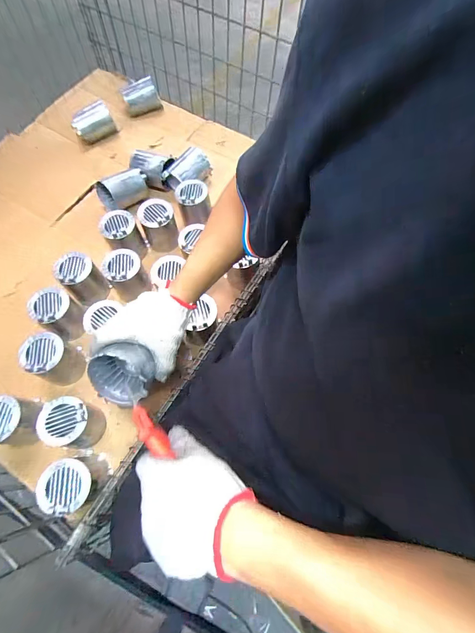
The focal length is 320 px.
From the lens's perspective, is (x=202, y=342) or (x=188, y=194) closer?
(x=202, y=342)

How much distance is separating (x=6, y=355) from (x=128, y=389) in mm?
444

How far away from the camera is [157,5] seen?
0.887 meters

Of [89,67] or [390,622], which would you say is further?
[89,67]

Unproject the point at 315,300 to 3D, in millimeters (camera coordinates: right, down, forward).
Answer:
(65, -14, 263)

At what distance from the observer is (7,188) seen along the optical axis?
3.006 ft

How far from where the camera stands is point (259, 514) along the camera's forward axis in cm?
28.1

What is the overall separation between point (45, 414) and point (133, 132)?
917 mm

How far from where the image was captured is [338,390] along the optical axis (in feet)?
0.881

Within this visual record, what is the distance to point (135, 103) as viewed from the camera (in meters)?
1.060

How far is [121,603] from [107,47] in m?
1.647

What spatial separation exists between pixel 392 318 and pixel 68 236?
3.103 feet

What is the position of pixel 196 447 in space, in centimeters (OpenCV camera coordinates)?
(-4.7, 14.9, 35.9)

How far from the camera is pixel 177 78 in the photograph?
3.471 feet

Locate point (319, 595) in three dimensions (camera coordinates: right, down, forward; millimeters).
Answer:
(63, 215, 243)

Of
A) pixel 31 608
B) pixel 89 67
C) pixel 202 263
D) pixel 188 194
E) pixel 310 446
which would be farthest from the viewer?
pixel 89 67

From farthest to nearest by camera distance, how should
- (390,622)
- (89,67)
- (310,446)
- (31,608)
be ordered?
(89,67) → (31,608) → (310,446) → (390,622)

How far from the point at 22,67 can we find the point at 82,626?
1.545 meters

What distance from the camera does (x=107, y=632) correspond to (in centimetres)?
60.0

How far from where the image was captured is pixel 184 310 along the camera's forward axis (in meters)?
0.478

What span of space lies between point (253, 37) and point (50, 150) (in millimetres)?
681

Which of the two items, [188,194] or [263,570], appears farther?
[188,194]

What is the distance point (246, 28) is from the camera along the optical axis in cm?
80.9
